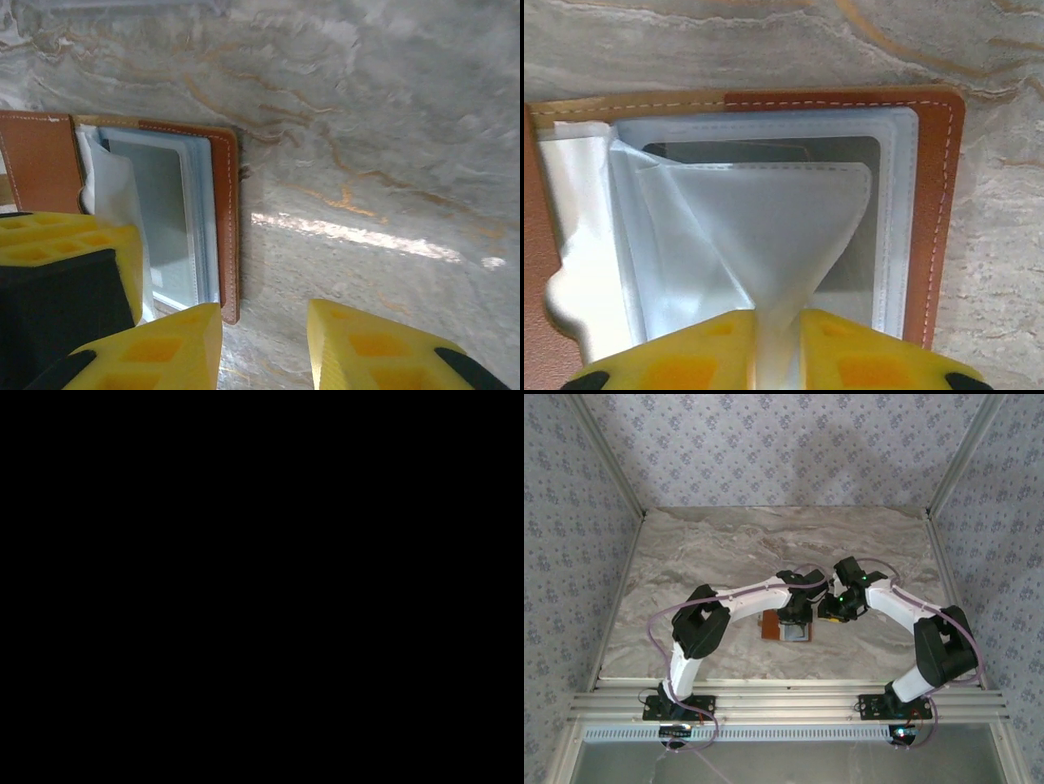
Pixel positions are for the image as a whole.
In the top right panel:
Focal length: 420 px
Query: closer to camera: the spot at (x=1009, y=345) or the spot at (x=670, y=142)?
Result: Looks like the spot at (x=670, y=142).
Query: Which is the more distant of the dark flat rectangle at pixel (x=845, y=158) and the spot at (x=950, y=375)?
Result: It's the dark flat rectangle at pixel (x=845, y=158).
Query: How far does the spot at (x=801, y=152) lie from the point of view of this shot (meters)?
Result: It's roughly 0.102 meters from the lens.
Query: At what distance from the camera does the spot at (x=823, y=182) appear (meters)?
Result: The camera is 0.102 meters from the spot at (x=823, y=182).
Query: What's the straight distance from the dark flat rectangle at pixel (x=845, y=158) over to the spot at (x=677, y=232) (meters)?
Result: It's about 0.046 meters.
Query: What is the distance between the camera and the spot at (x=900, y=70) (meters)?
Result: Close to 0.101 meters.
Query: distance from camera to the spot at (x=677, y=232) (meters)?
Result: Maybe 0.104 meters.
